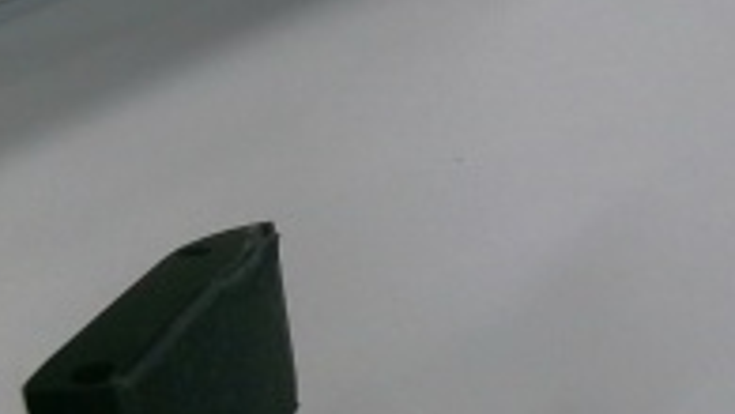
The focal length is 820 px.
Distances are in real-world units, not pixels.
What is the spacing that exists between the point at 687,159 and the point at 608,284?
4.4 cm

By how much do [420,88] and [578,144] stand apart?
43mm

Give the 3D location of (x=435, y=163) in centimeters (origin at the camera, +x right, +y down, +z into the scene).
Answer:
(1.7, -1.0, 20.4)

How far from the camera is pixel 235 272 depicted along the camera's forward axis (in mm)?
95

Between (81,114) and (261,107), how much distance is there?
1.65 inches

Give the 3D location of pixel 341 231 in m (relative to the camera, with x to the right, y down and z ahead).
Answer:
(-0.005, 0.006, 0.195)

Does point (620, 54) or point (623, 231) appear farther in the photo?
point (620, 54)

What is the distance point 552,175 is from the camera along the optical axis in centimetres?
20.1

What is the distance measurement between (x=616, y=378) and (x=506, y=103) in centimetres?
7.9

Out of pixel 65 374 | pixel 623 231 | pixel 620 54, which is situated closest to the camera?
pixel 65 374

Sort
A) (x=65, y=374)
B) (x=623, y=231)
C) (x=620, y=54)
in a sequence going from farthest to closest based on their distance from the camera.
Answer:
(x=620, y=54)
(x=623, y=231)
(x=65, y=374)

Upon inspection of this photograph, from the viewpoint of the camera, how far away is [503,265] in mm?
188

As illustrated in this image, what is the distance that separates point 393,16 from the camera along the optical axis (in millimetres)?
230

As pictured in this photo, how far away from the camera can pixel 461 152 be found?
0.205m

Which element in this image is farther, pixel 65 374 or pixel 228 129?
pixel 228 129

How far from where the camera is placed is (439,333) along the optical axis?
180mm

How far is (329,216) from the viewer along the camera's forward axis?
197 mm

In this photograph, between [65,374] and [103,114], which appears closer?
[65,374]

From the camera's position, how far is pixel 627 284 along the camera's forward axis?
0.603 ft

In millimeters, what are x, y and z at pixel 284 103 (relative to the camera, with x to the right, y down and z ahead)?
(-19, -25, 215)

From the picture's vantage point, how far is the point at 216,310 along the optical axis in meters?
0.090

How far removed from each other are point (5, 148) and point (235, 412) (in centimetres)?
14.0

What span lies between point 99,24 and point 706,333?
0.170 m
